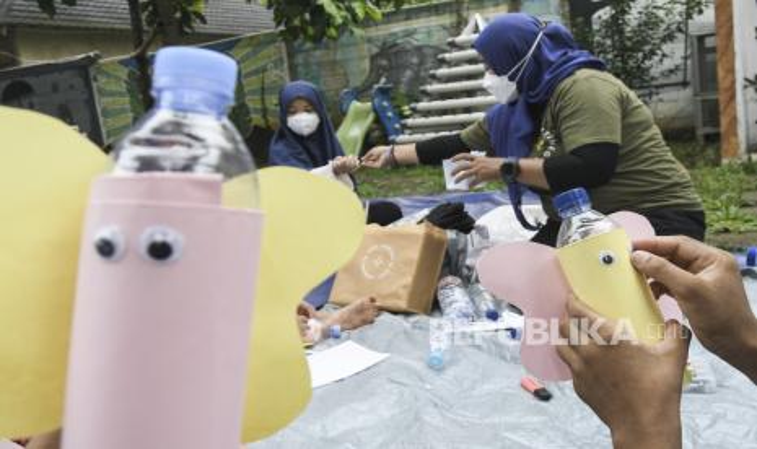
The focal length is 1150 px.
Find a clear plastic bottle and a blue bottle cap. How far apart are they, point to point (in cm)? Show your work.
Clear plastic bottle: at (189, 121), depth ≈ 42.7 cm
Blue bottle cap: at (194, 72), depth ≈ 41.8 cm
Gap across the image ≈ 1.7 cm
Depth gap = 42.7 − 41.8 = 0.9 cm
Straight-line distance = √(gap across the image² + depth gap²) = √(1.7² + 0.9²) = 1.9 cm
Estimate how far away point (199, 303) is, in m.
0.405
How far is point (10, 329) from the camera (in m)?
0.426
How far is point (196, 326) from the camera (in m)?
0.405
